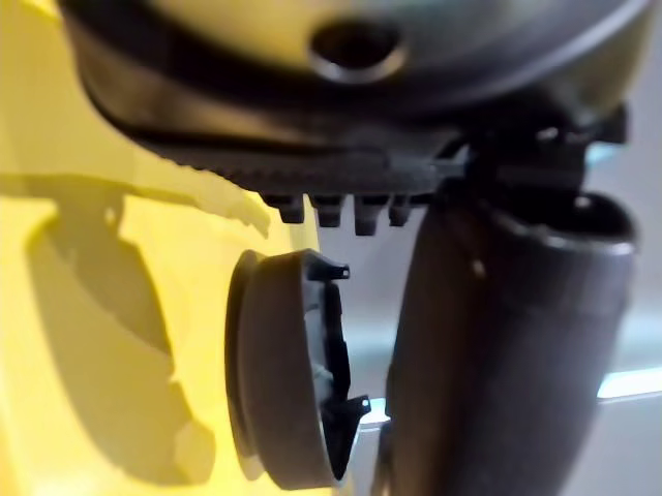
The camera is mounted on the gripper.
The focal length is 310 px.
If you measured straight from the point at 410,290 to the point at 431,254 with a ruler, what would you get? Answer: 11 millimeters
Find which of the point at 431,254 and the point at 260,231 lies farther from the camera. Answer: the point at 260,231
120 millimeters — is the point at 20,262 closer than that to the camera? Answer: yes
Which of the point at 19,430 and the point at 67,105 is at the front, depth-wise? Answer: the point at 19,430
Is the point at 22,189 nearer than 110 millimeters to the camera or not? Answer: yes
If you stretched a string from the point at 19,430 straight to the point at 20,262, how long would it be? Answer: 35 millimeters
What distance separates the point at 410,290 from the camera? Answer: 65 millimeters
